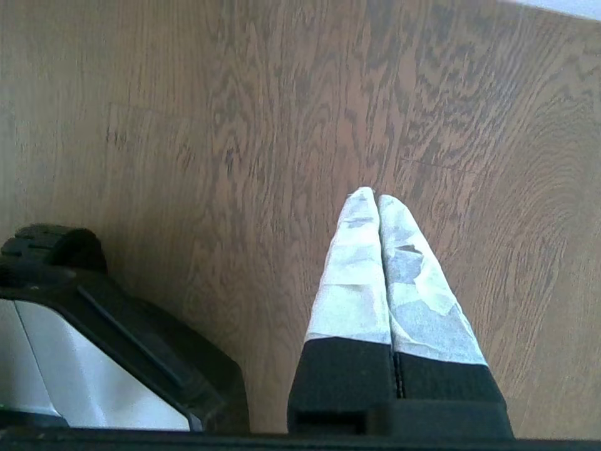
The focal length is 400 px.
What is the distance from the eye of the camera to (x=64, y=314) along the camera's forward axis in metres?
0.337

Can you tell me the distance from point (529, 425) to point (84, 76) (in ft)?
2.761

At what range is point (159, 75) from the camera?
540 mm

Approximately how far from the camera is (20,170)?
0.577 meters

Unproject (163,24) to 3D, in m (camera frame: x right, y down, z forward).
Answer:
(-0.172, -0.254, 0.527)

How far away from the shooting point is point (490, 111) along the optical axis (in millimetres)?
522

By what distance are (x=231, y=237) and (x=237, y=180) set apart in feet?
0.262

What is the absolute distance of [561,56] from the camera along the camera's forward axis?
0.502 metres

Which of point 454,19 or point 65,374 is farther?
point 454,19

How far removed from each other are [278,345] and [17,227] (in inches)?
15.74

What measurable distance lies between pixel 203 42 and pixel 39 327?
0.377 meters

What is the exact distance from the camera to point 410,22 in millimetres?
504

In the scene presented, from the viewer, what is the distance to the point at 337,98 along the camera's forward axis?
530 millimetres

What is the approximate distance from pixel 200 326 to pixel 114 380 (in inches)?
10.29

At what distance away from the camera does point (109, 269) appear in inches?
23.55

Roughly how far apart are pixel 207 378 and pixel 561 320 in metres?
0.521

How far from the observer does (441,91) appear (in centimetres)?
52.0

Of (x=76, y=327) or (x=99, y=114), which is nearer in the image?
(x=76, y=327)

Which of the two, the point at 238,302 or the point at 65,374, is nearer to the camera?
the point at 65,374

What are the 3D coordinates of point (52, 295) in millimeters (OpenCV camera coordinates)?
(-200, 57, 345)

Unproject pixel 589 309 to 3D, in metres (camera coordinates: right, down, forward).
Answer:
(0.443, 0.129, 0.577)
